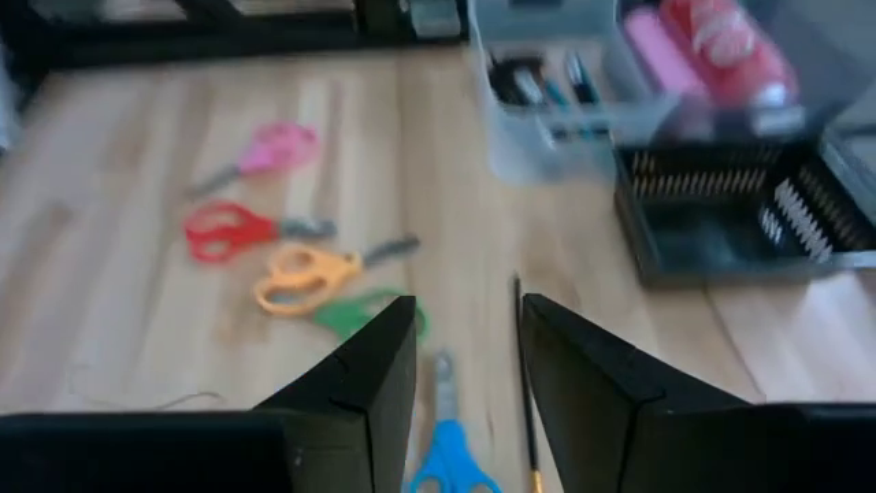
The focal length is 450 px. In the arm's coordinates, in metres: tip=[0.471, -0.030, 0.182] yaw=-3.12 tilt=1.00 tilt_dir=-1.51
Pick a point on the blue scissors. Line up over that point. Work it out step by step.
Blue scissors: pixel (452, 467)
Going straight down, the gripper lands at: (477, 463)
Offset right in the image ≈ -0.015 m
Offset up in the image ≈ -0.002 m
Image right, in the arm's axes = (cos(yaw), sin(yaw)) = (cos(-3.12), sin(-3.12)) = (-1.000, -0.022)
Image up, in the arm's axes = (-sin(yaw), cos(yaw)) = (0.022, -1.000)
Move = offset right × image right + offset up × image up = -0.015 × (-1.000, -0.022) + (-0.002) × (0.022, -1.000) = (0.015, 0.002) m
Goal = tip + move = (0.471, -0.030) + (0.015, 0.002) = (0.486, -0.028) m
Distance to move = √(0.015² + 0.002²) = 0.015 m
Lined up before the move (within 0.02 m)? 0.015 < 0.02, so yes
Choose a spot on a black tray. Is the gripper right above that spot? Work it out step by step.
Black tray: pixel (741, 211)
Going straight down, the gripper lands at: (477, 463)
Offset right in the image ≈ 0.225 m
Offset up in the image ≈ 0.185 m
Image right, in the arm's axes = (cos(yaw), sin(yaw)) = (cos(-3.12), sin(-3.12)) = (-1.000, -0.022)
Image up, in the arm's axes = (-sin(yaw), cos(yaw)) = (0.022, -1.000)
Move = offset right × image right + offset up × image up = 0.225 × (-1.000, -0.022) + 0.185 × (0.022, -1.000) = (-0.221, -0.190) m
Goal = tip + move = (0.471, -0.030) + (-0.221, -0.190) = (0.250, -0.220) m
Distance to move = √((-0.221)² + (-0.190)²) = 0.291 m
Lined up (within 0.02 m)? 0.291 ≥ 0.02, so no
